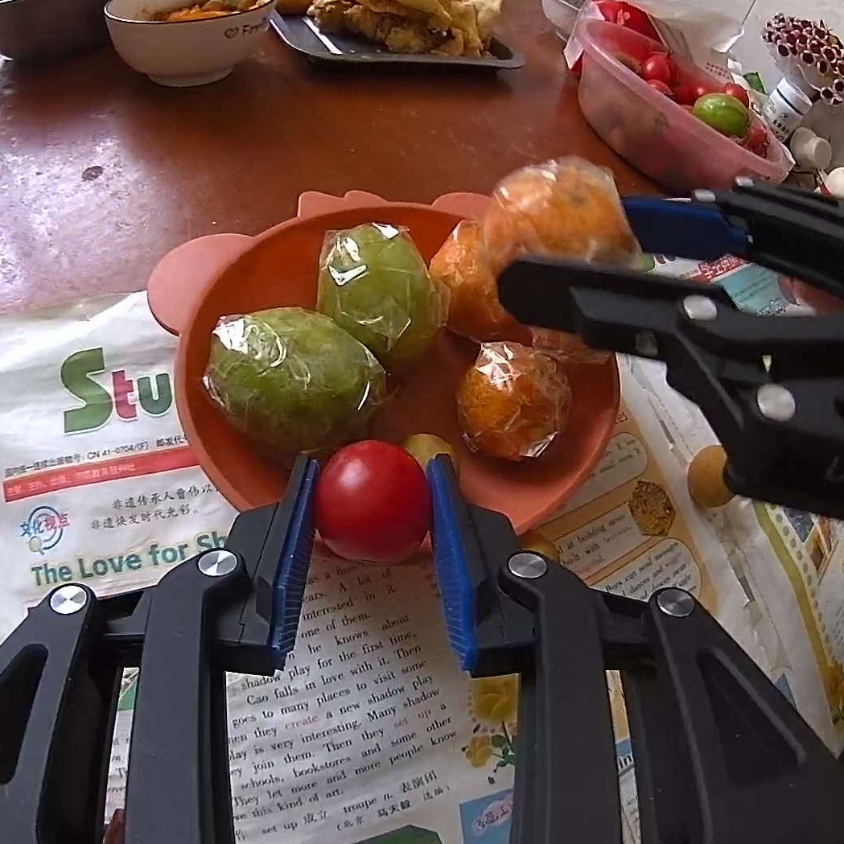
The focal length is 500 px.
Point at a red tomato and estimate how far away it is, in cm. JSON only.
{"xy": [370, 499], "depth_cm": 10.5}
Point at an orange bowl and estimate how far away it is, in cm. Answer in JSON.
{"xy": [201, 355], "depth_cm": 14.4}
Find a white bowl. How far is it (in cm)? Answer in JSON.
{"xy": [190, 28], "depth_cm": 21.8}
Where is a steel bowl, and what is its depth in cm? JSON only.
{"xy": [65, 0], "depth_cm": 22.7}
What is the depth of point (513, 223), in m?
0.11
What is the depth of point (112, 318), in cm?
16.7
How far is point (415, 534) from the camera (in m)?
0.11
